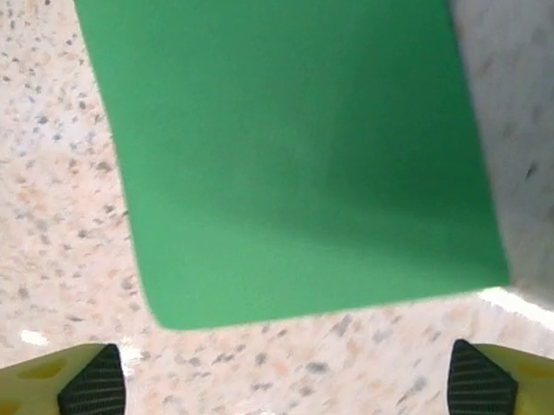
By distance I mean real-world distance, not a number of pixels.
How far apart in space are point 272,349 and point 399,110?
76 mm

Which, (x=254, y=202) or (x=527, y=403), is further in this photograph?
(x=254, y=202)

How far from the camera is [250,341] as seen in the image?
155 mm

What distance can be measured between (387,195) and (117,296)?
0.102 m

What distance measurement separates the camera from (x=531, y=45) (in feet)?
0.321

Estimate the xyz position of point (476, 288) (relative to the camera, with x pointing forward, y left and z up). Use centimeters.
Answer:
(11.7, -4.3, -1.7)

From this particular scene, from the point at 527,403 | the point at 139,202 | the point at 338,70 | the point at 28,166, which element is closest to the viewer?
the point at 527,403

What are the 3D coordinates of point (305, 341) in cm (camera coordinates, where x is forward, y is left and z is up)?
(14.5, -0.7, -3.5)

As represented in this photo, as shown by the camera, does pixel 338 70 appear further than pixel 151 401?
No

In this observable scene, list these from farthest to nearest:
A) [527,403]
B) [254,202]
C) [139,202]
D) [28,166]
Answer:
[28,166] → [139,202] → [254,202] → [527,403]

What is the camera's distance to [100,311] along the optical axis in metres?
0.186

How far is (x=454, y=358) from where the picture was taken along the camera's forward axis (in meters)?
0.093

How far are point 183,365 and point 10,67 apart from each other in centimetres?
11.3

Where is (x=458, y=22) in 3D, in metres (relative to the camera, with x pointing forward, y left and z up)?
(0.103, -0.036, 0.036)

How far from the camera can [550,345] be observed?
11.3 cm

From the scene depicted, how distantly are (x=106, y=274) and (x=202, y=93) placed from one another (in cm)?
7.5

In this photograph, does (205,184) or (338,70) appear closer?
(338,70)

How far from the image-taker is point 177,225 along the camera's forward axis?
0.156 m

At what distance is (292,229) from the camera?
137mm

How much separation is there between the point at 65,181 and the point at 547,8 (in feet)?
0.483

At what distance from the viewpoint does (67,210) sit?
18.0 cm

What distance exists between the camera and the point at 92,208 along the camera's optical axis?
17.4cm

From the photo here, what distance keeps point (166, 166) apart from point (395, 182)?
0.067m
